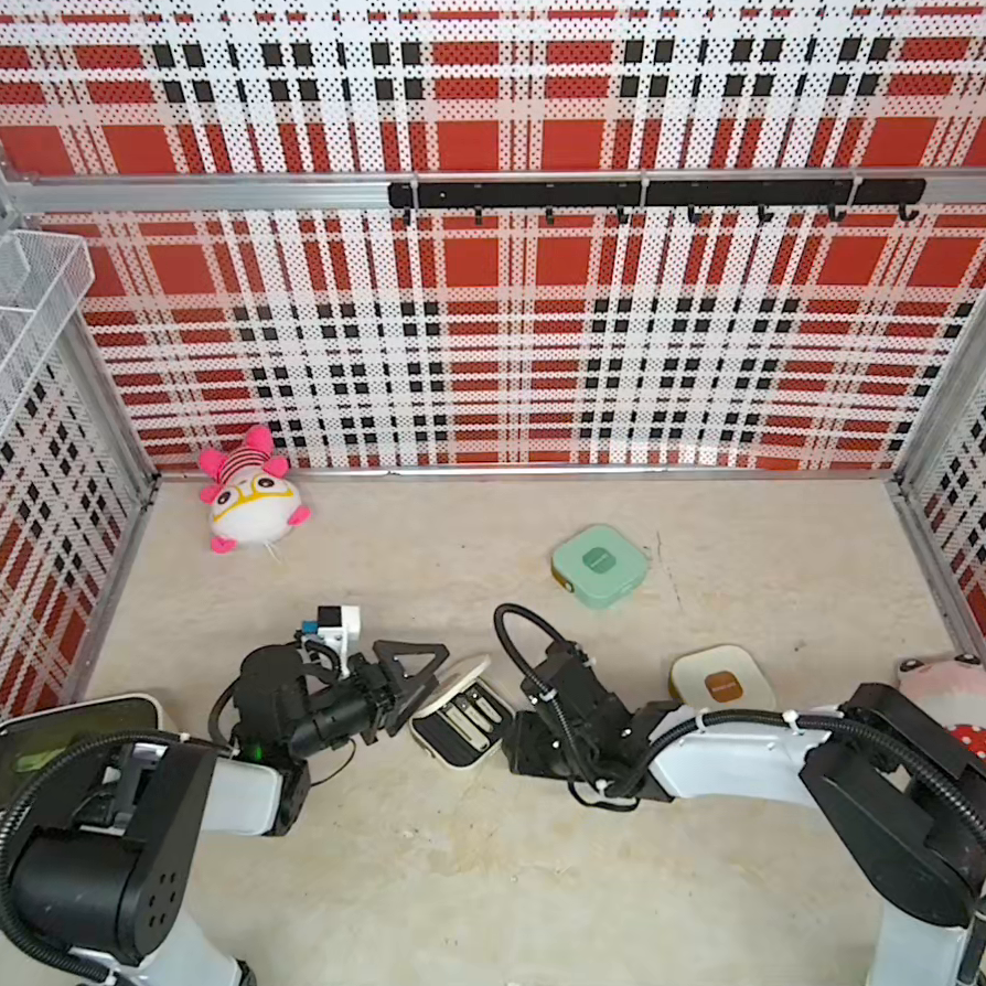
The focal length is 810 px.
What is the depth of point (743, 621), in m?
1.075
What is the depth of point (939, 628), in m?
1.072
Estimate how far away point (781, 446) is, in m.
1.250
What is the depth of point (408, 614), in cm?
108.1
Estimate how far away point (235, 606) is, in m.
1.102
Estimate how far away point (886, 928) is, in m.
0.580
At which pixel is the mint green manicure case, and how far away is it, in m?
(600, 566), 1.091 m
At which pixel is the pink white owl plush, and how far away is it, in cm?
(252, 500), 110.2 cm
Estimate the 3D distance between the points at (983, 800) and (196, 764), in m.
0.495
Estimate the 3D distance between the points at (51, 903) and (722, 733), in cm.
45.8
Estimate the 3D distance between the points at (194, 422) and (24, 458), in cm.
26.5
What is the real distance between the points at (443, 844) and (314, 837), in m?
0.143
